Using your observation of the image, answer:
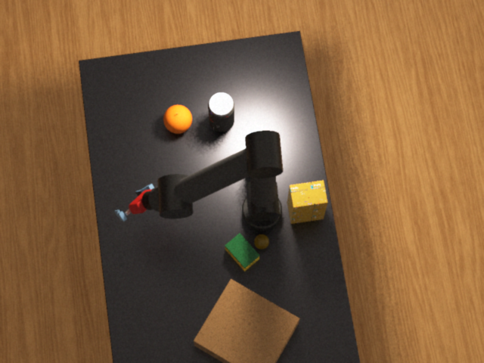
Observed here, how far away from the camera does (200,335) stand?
3060mm

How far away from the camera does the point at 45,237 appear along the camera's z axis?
3.885 metres

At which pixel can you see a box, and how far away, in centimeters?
(307, 202), 308.7 centimeters

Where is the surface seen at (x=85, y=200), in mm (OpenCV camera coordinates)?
(-551, 65, 3928)

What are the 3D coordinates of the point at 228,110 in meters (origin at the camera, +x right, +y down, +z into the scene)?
(-0.040, -0.202, 3.200)

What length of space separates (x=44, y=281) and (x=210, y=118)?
97.8cm

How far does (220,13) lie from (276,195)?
1237 mm

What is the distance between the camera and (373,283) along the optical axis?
384.2 centimetres

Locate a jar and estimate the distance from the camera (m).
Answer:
(221,112), 3.199 m

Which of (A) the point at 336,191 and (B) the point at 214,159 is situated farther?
(A) the point at 336,191

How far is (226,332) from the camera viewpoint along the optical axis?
10.048 ft

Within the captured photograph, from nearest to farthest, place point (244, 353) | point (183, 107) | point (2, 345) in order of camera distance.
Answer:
point (244, 353), point (183, 107), point (2, 345)

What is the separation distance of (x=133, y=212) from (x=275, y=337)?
51.7cm

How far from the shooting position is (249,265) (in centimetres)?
317.6

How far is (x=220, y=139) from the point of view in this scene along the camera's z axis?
130.69 inches

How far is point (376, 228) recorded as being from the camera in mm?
3903

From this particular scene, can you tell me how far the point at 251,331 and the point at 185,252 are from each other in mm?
318

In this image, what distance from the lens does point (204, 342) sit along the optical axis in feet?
10.018

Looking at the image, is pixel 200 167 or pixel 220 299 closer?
pixel 220 299
